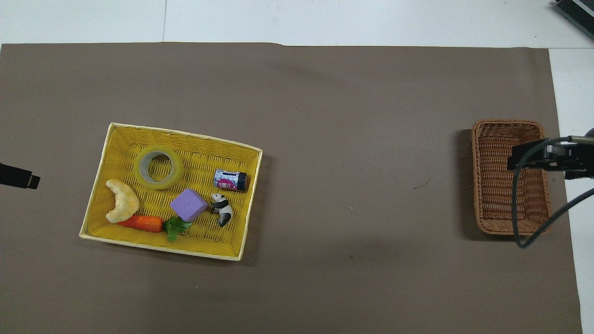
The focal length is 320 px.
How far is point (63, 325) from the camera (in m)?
0.813
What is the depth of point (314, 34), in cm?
94.0
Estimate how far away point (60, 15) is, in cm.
94.8
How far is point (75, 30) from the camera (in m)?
0.935
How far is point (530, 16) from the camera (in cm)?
95.8
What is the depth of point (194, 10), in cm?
94.4
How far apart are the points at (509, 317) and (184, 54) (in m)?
1.142
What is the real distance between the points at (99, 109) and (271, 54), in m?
0.510
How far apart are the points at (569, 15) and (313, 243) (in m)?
1.010
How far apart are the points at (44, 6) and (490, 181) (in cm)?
138.9
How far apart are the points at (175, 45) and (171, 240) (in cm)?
55.7
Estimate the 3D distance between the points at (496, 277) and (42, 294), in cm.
119.1
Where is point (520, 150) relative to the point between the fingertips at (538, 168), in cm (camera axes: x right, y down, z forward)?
-6.4, -2.5, -5.2
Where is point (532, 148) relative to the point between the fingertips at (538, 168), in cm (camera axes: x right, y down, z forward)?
-6.7, -2.7, -7.8
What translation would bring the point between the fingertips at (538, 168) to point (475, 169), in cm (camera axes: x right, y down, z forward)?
8.6, 0.5, 32.7
